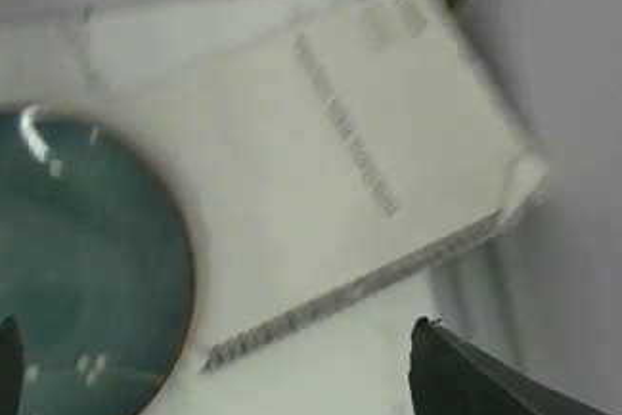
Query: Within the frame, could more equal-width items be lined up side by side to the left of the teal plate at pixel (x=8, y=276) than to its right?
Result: no
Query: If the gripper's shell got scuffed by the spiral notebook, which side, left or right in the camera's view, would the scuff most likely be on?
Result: right
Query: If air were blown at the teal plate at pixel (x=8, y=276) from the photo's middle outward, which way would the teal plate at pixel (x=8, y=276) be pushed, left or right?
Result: left
